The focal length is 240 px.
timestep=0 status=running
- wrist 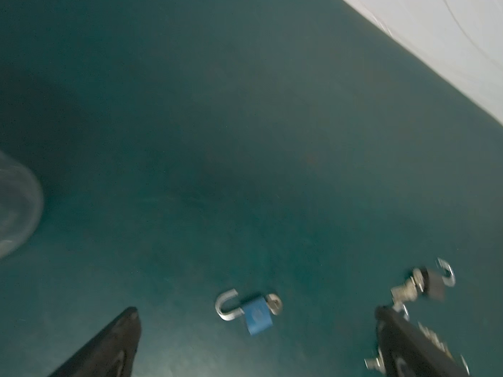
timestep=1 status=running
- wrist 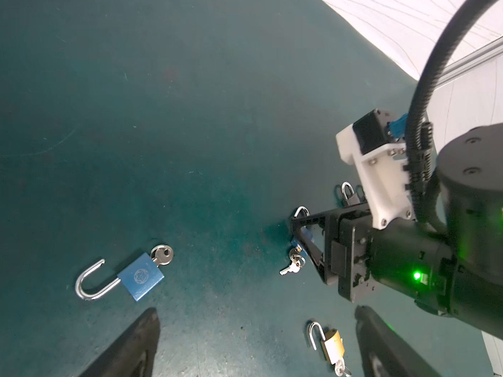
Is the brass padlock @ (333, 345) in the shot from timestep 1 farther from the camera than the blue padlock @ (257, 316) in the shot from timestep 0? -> Yes
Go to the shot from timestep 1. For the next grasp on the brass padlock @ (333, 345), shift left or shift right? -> Right
